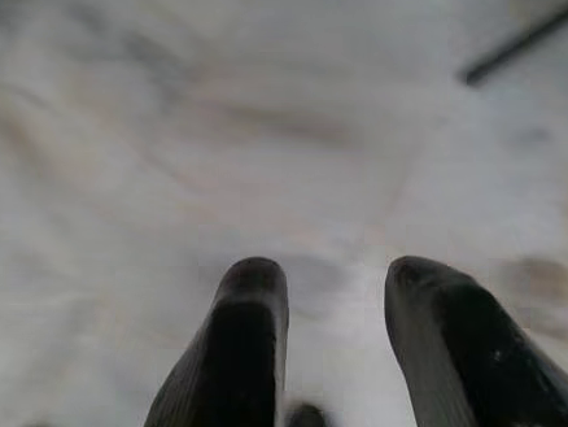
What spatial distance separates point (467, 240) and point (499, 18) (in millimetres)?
352

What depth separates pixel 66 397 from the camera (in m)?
0.63

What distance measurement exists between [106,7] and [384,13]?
1.360 feet

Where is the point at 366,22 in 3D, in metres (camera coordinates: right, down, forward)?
(0.120, -0.277, 0.782)

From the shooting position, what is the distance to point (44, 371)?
0.64 metres

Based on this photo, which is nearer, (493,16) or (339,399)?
(339,399)

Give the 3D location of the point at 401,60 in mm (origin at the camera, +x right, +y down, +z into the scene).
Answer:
(168, -218, 765)

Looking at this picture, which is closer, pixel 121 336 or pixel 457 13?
pixel 121 336

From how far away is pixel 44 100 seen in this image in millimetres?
773

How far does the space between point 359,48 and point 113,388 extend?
57.0 cm

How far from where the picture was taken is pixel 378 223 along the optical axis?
675 millimetres

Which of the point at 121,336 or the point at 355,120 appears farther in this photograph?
the point at 355,120

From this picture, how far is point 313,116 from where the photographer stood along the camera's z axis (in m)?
0.75

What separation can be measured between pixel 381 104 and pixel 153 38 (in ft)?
1.14

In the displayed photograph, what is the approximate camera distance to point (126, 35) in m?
0.79

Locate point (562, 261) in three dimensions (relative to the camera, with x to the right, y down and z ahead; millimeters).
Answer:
(348, 61, 653)

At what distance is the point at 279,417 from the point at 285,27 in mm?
772

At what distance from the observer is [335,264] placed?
659mm

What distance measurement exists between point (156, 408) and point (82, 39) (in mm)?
821

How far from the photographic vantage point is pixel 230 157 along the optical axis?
2.397ft

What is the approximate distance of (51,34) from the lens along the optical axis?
0.80m
